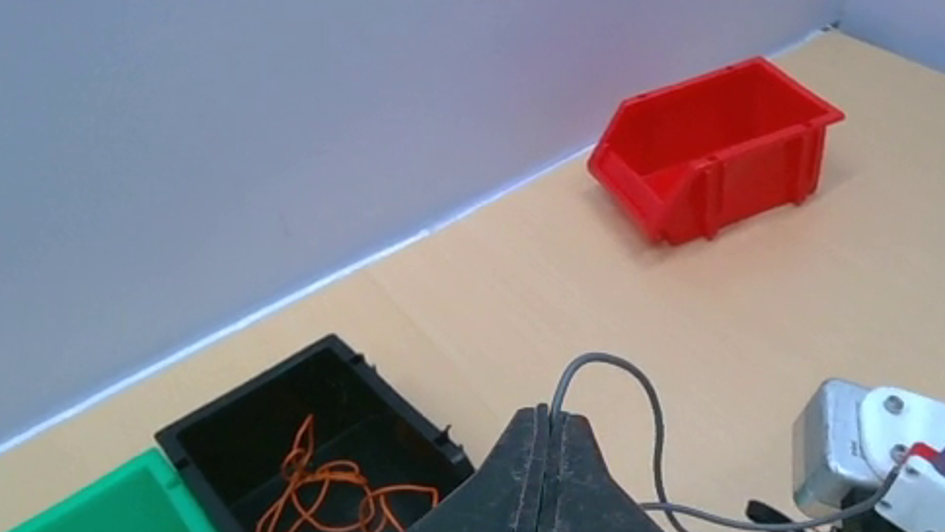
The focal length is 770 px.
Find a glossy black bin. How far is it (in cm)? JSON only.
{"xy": [230, 447], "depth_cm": 46.0}
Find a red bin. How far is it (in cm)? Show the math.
Position in the image: (710, 174)
Edge pixels: (607, 188), (843, 113)
Apparent span = sqrt((843 - 607)**2 + (188 - 113)**2) = 248 px
Actual span ~ 19.9 cm
Distance from the camera = focal length * actual span / apparent span = 770 * 19.9 / 248 = 61.8 cm
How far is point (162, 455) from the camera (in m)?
0.427
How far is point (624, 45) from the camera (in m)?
0.704
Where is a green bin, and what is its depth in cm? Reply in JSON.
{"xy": [135, 517], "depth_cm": 43.5}
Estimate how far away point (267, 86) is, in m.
0.524
